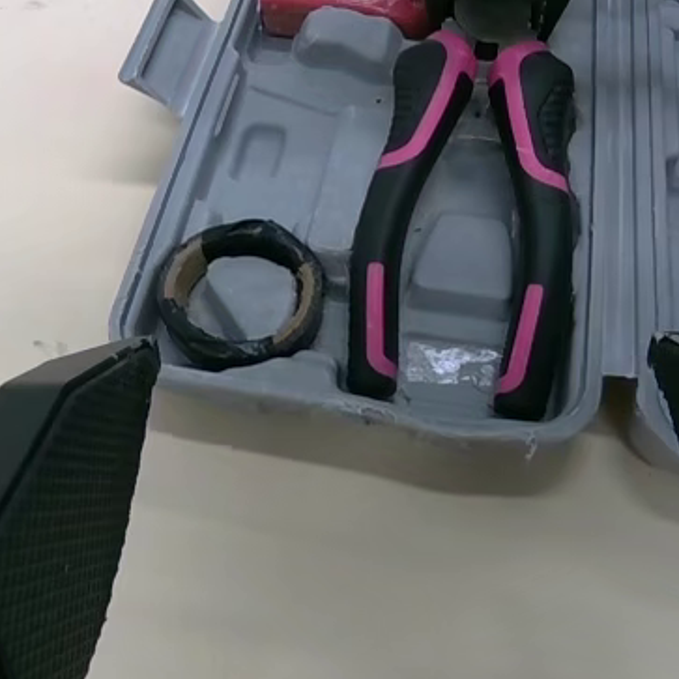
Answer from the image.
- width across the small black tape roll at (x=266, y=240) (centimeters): 4.4
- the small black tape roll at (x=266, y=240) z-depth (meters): 0.203
